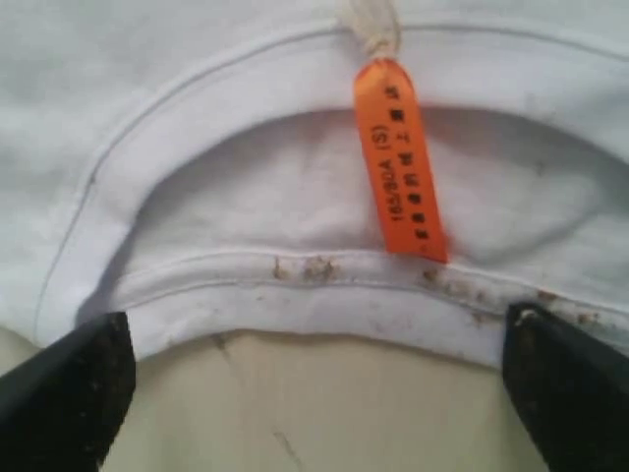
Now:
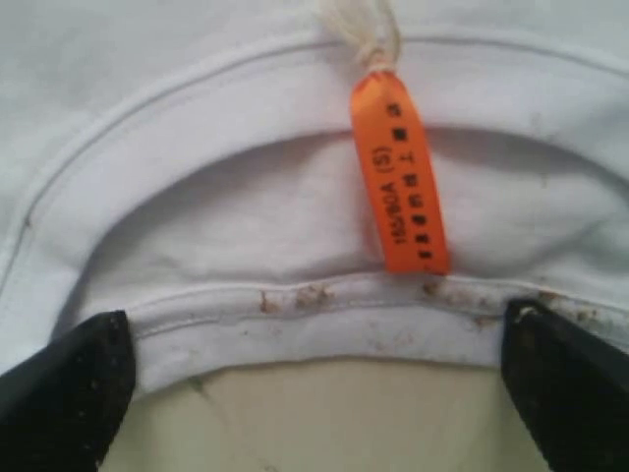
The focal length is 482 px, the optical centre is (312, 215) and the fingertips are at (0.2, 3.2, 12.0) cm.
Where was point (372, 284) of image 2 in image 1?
[376, 263]
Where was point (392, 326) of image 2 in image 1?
[393, 310]
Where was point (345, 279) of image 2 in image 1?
[351, 254]
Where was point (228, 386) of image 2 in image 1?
[245, 348]
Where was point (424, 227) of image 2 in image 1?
[419, 207]
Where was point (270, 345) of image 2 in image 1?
[280, 314]
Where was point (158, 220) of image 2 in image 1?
[195, 184]
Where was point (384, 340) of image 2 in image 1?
[384, 322]
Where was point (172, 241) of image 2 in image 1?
[205, 204]
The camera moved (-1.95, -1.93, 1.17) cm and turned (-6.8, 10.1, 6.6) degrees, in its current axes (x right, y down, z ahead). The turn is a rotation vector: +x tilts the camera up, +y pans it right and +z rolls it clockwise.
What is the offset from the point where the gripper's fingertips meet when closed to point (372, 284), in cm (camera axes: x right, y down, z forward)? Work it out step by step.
In image 1: (376, 263)
Lens distortion: small
Corrected for the turn = (376, 263) rotated by (6.8, -10.1, -6.6) degrees = (292, 203)
Parallax in y = 203 - 284 = -81 px
Pixels from centre = 203 - 215 = -12 px
Depth = (focal length × move down - pixels from centre × move ahead) / parallax = (482 × (-1.93) - (-12) × 1.17) / (-81) = (-930.26 - (-14.04)) / (-81) = -916.22 / (-81) = 11.3 cm
Right of the camera = (x - centre x) × depth / focal length = (372 - 312) × 11.3 / 482 = 1.4 cm
Down from the camera = (y - centre y) × depth / focal length = (284 - 215) × 11.3 / 482 = 1.6 cm
Offset = (right, down, depth) - fingertips = (1.4, 1.6, 11.3) - (0.2, 3.2, 12.0) = (1.2, -1.6, -0.7) cm
If I closed now, would that point be between the fingertips? maybe
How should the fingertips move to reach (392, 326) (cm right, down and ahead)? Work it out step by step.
In image 1: (393, 310)
Lens distortion: small
Corrected for the turn = (393, 310) rotated by (6.8, -10.1, -6.6) degrees = (314, 246)
Parallax in y = 246 - 326 = -80 px
Pixels from centre = 246 - 215 = 31 px
Depth = (focal length × move down - pixels from centre × move ahead) / parallax = (482 × (-1.93) - 31 × 1.17) / (-80) = (-930.26 - 36.27) / (-80) = -966.53 / (-80) = 12.1 cm
Right of the camera = (x - centre x) × depth / focal length = (392 - 312) × 12.1 / 482 = 2.0 cm
Down from the camera = (y - centre y) × depth / focal length = (326 - 215) × 12.1 / 482 = 2.8 cm
Offset = (right, down, depth) - fingertips = (2.0, 2.8, 12.1) - (0.2, 3.2, 12.0) = (1.8, -0.4, 0.1) cm
If I closed now, would that point be between the fingertips? yes
